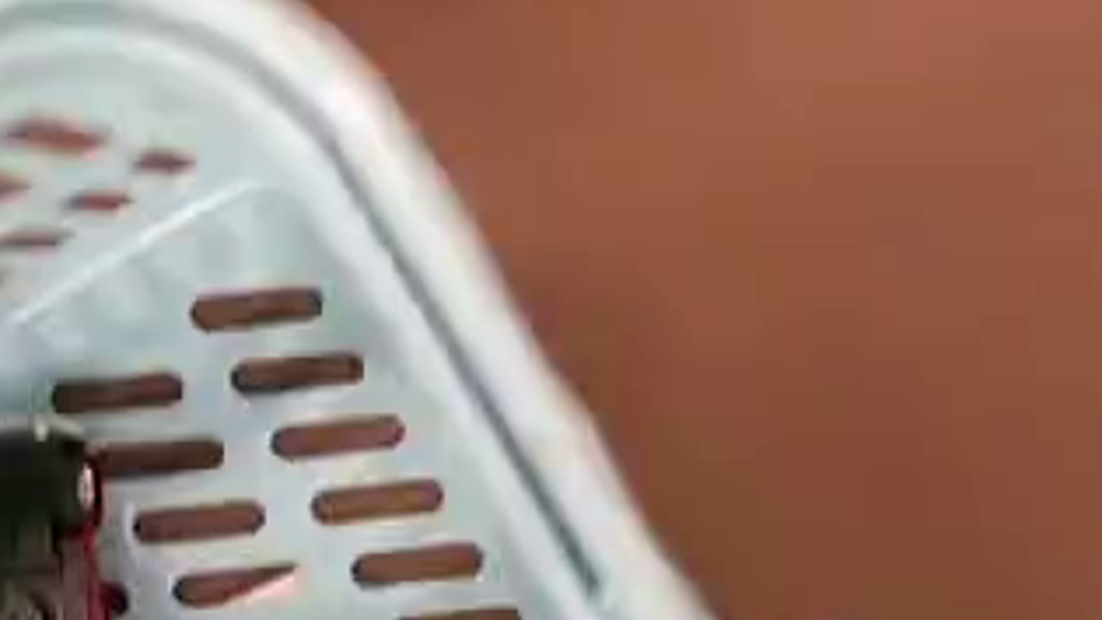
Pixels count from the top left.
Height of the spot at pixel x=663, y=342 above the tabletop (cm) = 0.0
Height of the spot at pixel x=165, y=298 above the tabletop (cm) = 2.6
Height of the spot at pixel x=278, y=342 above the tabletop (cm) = 2.5
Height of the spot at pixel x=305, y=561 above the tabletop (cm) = 2.1
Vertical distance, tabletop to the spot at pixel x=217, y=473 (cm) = 2.2
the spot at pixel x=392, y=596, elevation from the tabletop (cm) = 2.1
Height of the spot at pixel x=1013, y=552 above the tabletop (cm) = 0.0
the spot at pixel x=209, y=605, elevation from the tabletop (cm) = 2.1
